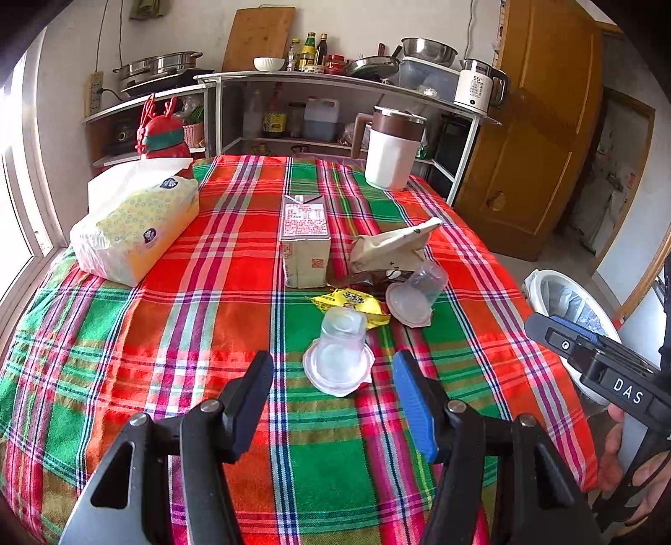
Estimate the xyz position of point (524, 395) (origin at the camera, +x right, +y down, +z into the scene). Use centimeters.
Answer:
(16.1, 8.9, 15.7)

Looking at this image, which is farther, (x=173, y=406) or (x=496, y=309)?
(x=496, y=309)

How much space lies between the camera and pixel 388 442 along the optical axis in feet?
0.426

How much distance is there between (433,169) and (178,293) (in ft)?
4.479

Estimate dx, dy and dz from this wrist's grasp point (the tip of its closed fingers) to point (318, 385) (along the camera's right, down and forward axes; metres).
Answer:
(-0.008, 0.026, 0.023)

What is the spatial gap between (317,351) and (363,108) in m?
1.350

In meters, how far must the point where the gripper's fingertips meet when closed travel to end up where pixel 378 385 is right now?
0.051

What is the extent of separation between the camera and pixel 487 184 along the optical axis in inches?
41.62

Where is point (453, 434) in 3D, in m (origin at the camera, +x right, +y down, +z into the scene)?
(0.037, 0.045, 0.064)

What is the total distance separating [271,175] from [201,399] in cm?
35.6

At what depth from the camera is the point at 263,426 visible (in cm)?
12.9

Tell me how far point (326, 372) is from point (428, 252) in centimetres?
18.8

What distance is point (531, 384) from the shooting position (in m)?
0.164

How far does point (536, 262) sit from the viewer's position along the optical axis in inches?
54.54

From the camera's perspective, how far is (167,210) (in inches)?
8.02

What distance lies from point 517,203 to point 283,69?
1410mm

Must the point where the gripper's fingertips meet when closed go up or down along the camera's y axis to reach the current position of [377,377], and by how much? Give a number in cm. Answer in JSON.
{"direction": "down", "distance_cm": 2.5}

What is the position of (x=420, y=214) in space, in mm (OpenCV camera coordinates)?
(128, -106, 345)

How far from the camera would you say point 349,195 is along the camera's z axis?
35.8 cm

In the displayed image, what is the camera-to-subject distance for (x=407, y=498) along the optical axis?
10.3 cm

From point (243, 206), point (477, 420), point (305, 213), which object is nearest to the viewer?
point (477, 420)

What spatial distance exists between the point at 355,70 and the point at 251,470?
1106 mm

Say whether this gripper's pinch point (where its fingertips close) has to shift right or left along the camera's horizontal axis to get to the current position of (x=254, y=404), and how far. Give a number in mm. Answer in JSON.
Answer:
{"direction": "left", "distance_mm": 28}

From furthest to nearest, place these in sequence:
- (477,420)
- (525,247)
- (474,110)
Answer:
(525,247) → (474,110) → (477,420)

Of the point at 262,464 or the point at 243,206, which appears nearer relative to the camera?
the point at 262,464

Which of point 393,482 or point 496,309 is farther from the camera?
point 496,309

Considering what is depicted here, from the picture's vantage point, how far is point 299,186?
1.189ft
